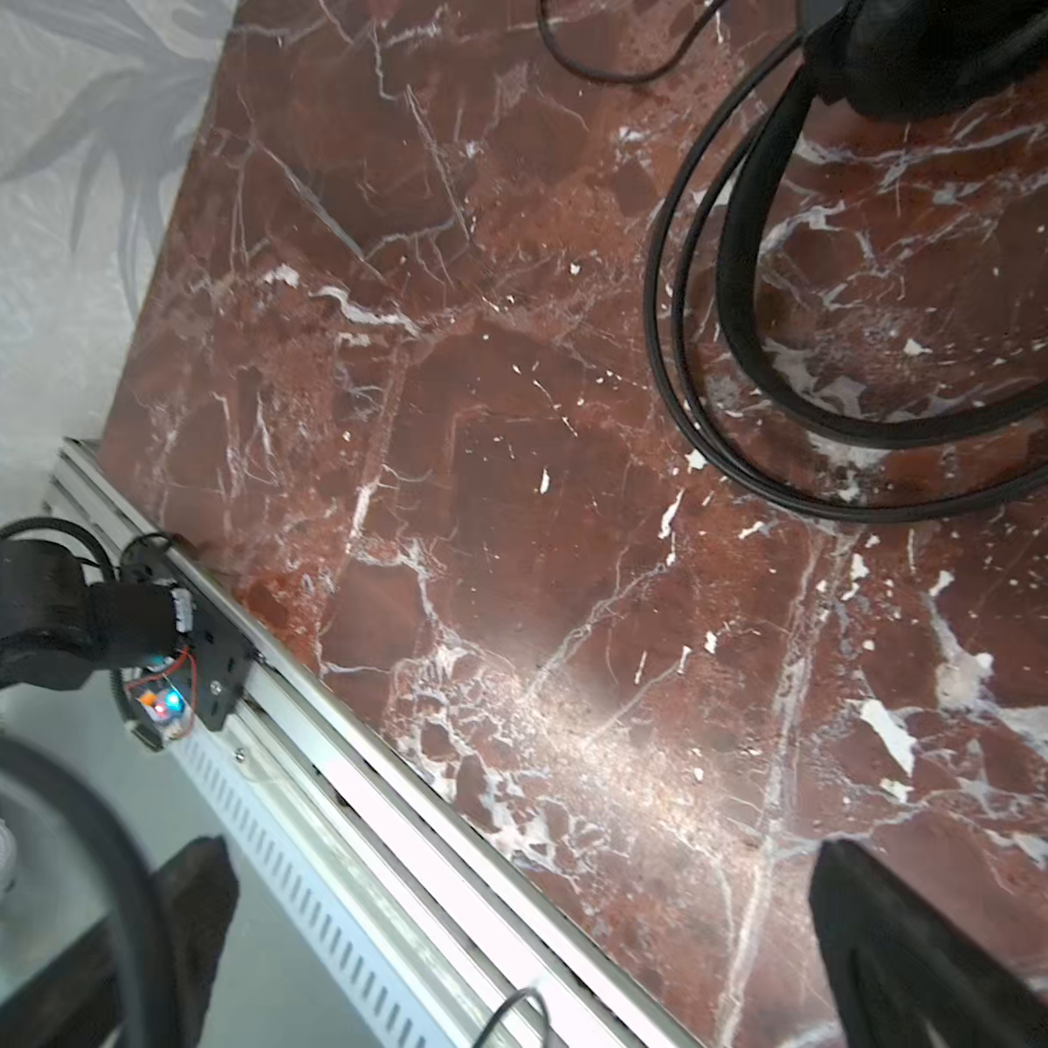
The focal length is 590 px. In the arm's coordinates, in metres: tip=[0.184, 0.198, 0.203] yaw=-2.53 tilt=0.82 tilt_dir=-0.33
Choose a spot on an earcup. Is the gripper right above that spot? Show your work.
Earcup: pixel (928, 52)
Going straight down, the gripper lands at: (744, 714)
Offset right in the picture ≈ 0.086 m
Offset up in the picture ≈ 0.227 m
Picture right, in the arm's axes = (cos(yaw), sin(yaw)) = (cos(-2.53), sin(-2.53)) = (-0.819, -0.574)
Picture up, in the arm's axes = (-sin(yaw), cos(yaw)) = (0.574, -0.819)
Move = offset right × picture right + offset up × picture up = 0.086 × (-0.819, -0.574) + 0.227 × (0.574, -0.819) = (0.060, -0.235) m
Target = tip + move = (0.184, 0.198) + (0.060, -0.235) = (0.244, -0.037) m
Length of the move = √(0.060² + (-0.235)²) = 0.243 m
Lined up (within 0.02 m)? 0.243 ≥ 0.02, so no
